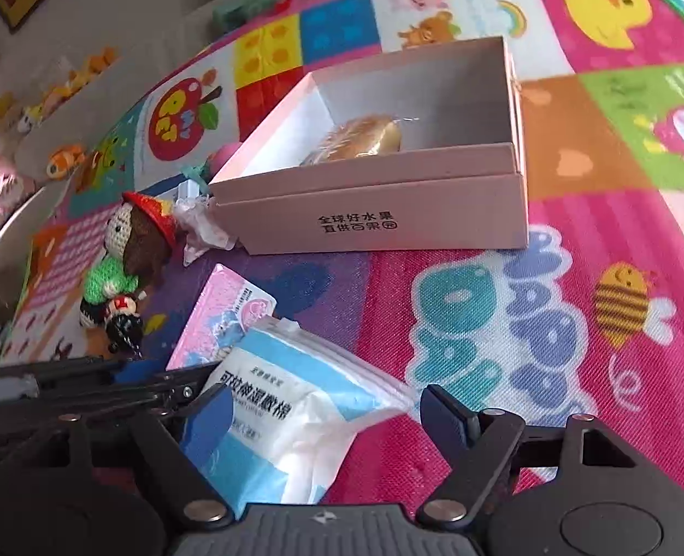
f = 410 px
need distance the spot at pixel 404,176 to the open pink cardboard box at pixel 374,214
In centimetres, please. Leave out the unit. 3.4
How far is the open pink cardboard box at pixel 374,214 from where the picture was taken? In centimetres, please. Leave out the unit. 23.4
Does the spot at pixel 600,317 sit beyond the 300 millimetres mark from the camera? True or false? false
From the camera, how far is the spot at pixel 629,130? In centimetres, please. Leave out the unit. 25.3
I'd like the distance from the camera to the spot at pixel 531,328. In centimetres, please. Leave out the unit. 18.3
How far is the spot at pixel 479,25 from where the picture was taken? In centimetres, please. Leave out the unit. 37.4
